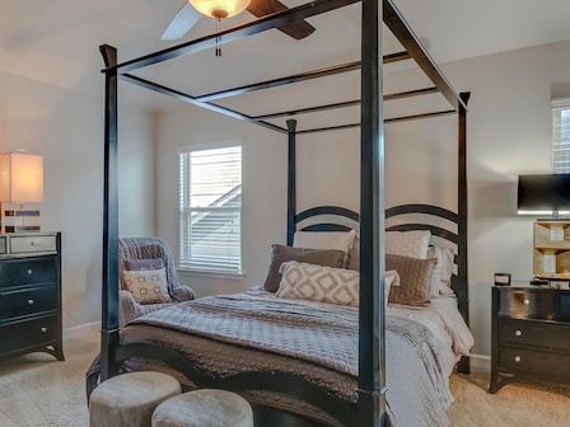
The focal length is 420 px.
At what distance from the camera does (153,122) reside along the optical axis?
5.23 metres

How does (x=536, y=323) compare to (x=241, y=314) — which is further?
(x=536, y=323)

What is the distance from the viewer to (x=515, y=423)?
8.34ft

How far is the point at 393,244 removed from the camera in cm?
328

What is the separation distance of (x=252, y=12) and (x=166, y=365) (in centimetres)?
189

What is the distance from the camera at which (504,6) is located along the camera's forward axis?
306 centimetres

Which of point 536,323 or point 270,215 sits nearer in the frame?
point 536,323

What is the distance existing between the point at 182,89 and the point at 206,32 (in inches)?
47.4

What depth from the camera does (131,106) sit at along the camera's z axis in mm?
4925

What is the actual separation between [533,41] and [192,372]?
338 cm

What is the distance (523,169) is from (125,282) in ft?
11.7

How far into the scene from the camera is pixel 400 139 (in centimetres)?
378

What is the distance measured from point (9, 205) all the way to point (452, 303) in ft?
12.5

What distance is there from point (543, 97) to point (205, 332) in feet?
10.0

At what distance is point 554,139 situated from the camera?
10.9ft

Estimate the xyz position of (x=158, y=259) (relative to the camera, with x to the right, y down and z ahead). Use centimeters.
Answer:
(-131, 48, 427)

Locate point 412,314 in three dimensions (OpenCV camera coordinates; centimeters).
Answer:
(76, 60, 254)

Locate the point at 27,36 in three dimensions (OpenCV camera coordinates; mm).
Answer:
(-2123, -1459, 3363)

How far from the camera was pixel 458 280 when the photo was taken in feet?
10.9

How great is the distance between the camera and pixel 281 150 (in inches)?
170

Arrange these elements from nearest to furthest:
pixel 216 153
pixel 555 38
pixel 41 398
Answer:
pixel 41 398 → pixel 555 38 → pixel 216 153

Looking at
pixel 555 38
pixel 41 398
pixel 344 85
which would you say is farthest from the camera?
pixel 344 85

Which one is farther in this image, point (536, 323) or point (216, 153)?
point (216, 153)
